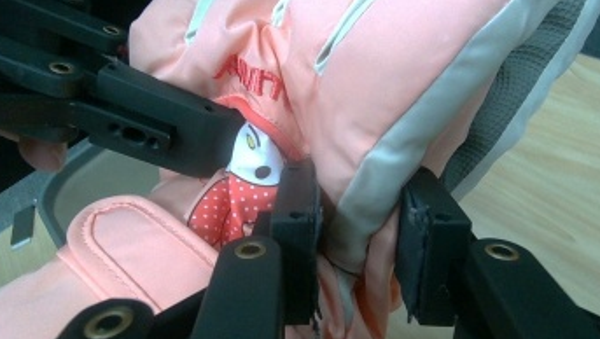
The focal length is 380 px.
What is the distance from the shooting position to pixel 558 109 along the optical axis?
32.9 centimetres

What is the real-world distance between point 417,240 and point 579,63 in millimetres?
389

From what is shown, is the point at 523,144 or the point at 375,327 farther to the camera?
the point at 523,144

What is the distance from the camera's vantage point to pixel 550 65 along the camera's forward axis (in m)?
0.101

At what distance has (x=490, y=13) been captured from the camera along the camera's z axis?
67 mm

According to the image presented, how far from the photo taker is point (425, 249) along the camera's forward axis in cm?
7.2

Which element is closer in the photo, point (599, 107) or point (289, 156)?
point (289, 156)

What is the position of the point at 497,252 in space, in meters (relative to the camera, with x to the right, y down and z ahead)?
(0.035, 0.015, 0.065)

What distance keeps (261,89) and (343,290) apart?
0.180 feet

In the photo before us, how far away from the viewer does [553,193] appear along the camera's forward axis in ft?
0.933

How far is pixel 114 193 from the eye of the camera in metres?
0.351

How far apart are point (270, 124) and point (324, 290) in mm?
43

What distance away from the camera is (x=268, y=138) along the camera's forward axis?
0.097 m

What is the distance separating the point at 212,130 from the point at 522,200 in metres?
0.277

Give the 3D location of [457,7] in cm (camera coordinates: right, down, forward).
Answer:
(2.8, -2.9, 6.7)

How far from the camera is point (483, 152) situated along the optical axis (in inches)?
4.15

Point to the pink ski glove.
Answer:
[401, 62]
